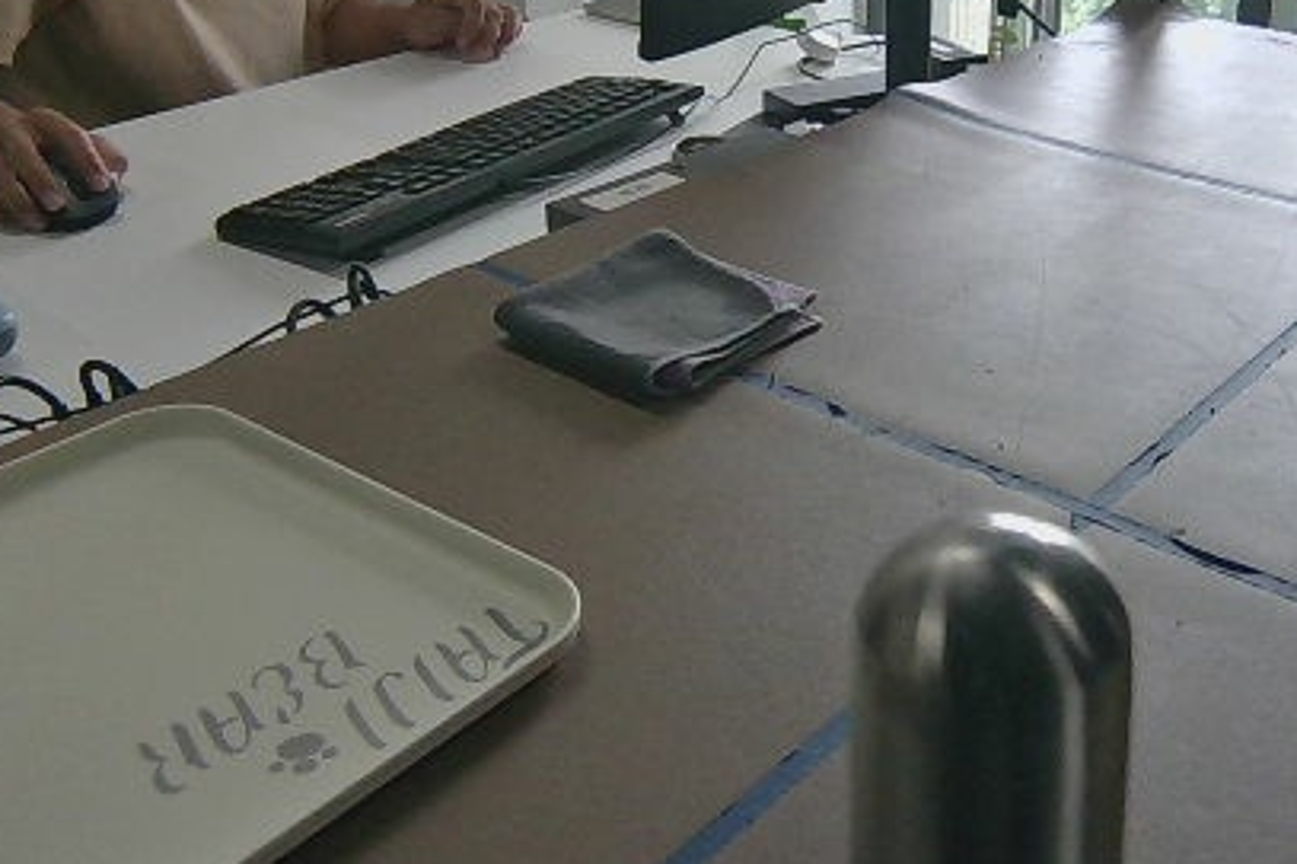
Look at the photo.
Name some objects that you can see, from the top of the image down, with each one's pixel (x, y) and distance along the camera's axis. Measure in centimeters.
- black keyboard: [358, 212]; 110.6 cm
- gray cloth: [658, 317]; 74.6 cm

